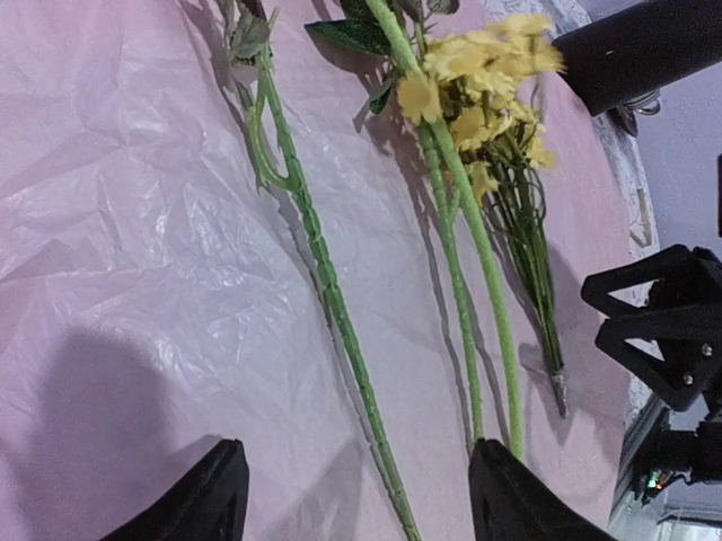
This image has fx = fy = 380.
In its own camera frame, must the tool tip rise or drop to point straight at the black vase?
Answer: Up
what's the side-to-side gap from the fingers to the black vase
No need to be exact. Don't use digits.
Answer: Right: two hundred seventy-five millimetres
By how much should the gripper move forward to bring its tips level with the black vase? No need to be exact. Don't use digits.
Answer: Two hundred forty-eight millimetres
